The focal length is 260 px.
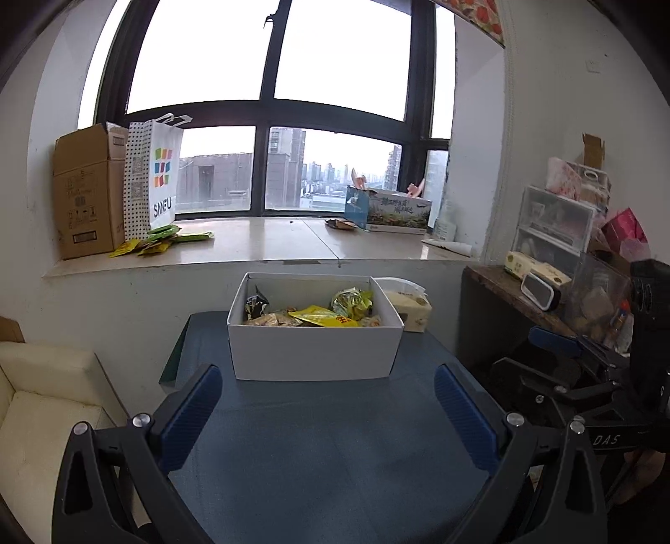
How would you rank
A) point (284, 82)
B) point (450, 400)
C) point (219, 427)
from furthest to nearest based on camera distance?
point (284, 82), point (219, 427), point (450, 400)

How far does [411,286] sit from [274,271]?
323mm

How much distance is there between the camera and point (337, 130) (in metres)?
0.986

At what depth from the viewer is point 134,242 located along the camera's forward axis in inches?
23.77

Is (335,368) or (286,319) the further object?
(286,319)

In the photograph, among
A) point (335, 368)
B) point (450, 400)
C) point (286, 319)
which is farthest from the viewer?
point (286, 319)

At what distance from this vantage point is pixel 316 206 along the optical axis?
3.786 ft

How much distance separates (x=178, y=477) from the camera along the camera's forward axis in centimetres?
23.0

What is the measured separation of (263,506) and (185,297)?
0.501 m

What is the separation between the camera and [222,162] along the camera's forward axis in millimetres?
935

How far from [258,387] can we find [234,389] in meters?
0.042

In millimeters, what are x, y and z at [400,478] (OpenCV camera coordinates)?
(98, 260, 278)

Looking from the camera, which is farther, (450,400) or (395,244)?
(395,244)

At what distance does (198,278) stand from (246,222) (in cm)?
44.3

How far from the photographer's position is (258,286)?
0.558 metres

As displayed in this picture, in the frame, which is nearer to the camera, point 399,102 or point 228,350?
point 228,350

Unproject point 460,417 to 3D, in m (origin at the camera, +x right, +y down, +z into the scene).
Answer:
(0.052, 0.051, 0.084)

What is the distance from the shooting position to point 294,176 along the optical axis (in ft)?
3.483

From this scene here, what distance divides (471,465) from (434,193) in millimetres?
1098

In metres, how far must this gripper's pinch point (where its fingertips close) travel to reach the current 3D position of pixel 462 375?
0.067

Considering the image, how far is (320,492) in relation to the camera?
255mm

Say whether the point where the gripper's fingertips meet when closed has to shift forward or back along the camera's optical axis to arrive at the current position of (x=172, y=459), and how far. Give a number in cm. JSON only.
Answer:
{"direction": "back", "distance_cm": 6.9}

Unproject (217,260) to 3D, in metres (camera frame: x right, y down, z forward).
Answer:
(-0.269, -0.072, 0.570)

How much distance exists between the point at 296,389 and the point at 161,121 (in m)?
0.928

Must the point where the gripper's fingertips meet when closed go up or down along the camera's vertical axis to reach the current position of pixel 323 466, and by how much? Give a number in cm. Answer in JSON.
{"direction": "down", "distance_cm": 20.5}

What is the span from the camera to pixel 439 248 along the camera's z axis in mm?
889

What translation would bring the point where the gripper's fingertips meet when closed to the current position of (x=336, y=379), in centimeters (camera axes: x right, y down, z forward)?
(1.0, 12.7, 31.6)
